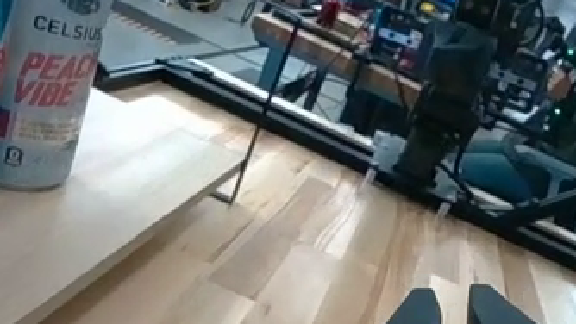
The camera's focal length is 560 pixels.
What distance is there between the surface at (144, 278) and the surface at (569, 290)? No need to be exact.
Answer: Best guess: 51 cm.
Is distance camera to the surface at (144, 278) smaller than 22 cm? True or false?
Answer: false
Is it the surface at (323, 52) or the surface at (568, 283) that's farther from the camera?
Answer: Farther: the surface at (323, 52)
